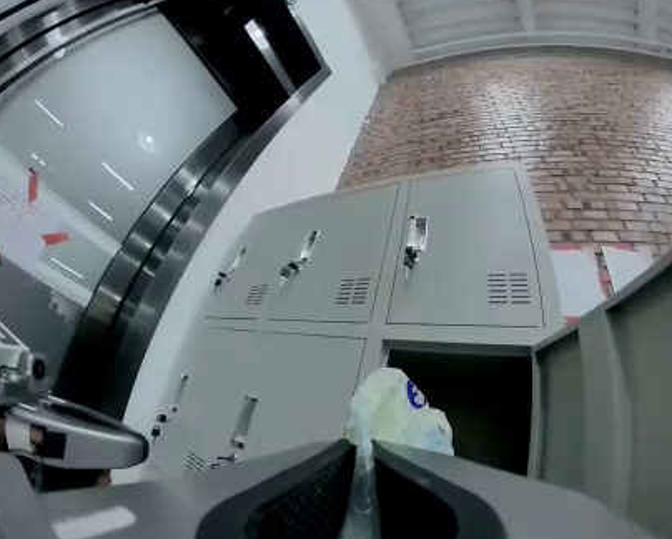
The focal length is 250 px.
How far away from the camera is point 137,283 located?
0.737 meters

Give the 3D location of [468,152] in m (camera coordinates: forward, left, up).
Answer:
(1.279, -0.717, 0.689)

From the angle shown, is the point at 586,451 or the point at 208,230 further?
the point at 208,230

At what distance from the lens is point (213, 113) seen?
3.593ft

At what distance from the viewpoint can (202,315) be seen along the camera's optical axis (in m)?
0.722

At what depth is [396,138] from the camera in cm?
166.9

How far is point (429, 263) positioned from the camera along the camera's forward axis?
0.461 m

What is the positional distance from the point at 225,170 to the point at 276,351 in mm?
716

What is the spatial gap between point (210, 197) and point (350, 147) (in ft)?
4.150

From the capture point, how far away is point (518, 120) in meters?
1.291

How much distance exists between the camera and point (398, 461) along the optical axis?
0.067 meters

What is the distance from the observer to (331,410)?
1.223 ft

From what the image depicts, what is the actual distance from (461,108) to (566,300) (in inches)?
64.54

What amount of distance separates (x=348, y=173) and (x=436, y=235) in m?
1.268

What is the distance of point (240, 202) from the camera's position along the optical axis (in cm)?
94.0

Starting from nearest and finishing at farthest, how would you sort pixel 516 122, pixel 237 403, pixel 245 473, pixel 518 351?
1. pixel 245 473
2. pixel 518 351
3. pixel 237 403
4. pixel 516 122

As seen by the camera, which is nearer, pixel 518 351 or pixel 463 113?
pixel 518 351

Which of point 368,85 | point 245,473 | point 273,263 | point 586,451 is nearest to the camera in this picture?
point 245,473

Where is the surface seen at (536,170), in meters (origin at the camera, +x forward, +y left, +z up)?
(0.997, -0.946, 0.530)

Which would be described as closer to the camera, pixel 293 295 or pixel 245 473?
pixel 245 473

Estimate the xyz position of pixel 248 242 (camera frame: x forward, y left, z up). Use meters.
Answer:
(0.837, 0.289, 0.095)

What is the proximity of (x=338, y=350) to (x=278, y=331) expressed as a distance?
16.2cm

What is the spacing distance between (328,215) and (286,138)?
2.386 feet
